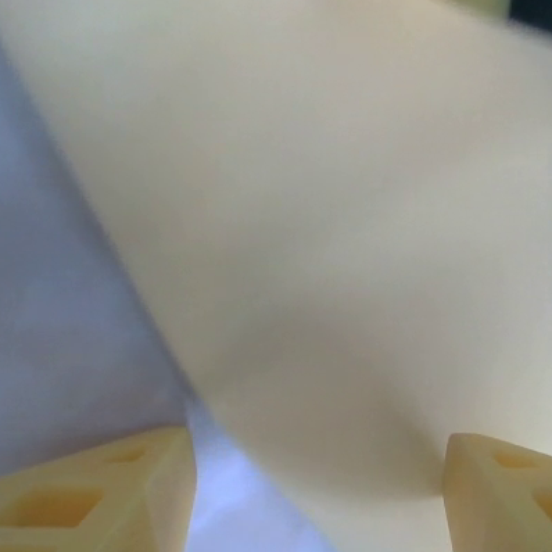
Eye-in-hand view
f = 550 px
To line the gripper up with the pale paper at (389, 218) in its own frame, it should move 1.2 cm right and 3.5 cm up.
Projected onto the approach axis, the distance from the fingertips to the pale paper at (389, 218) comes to 2.4 cm.
